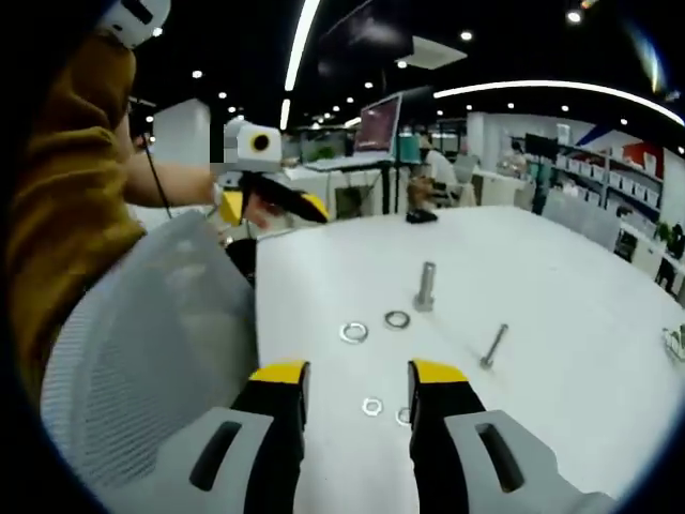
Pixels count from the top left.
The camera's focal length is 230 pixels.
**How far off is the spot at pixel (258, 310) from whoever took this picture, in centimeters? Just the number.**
32.1

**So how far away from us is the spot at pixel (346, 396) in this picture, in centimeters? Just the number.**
19.1

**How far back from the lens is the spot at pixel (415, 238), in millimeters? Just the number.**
542

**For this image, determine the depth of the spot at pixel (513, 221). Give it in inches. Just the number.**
26.5

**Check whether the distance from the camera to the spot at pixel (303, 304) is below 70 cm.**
Yes.

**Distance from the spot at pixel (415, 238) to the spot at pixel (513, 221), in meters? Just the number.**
0.470

